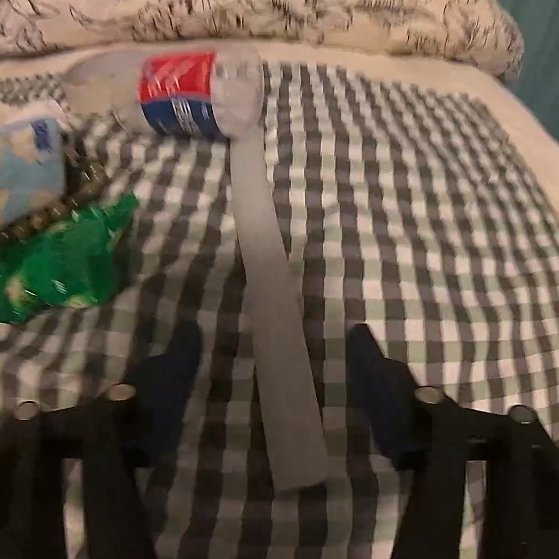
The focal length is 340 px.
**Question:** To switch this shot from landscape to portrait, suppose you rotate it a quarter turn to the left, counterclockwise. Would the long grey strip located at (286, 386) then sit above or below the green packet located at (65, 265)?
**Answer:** above

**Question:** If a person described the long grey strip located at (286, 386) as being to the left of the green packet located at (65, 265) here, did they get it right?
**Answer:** no

